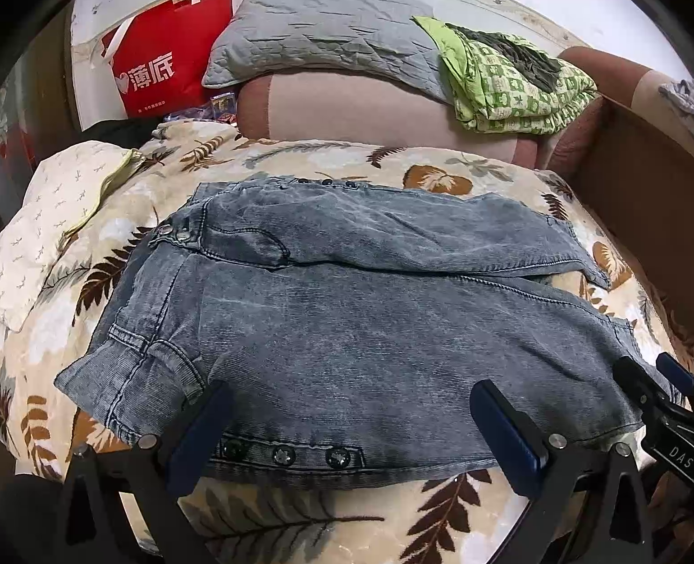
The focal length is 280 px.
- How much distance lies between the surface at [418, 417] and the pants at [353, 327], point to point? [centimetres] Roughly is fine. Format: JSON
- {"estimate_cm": 8}
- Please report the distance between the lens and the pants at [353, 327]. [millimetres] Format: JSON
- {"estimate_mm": 209}
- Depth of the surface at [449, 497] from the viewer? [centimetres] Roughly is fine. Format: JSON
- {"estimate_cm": 13}
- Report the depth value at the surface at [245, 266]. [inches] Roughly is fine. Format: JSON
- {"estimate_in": 9}
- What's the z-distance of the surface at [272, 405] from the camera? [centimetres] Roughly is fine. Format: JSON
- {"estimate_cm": 15}
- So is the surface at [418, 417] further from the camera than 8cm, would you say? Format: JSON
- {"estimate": true}
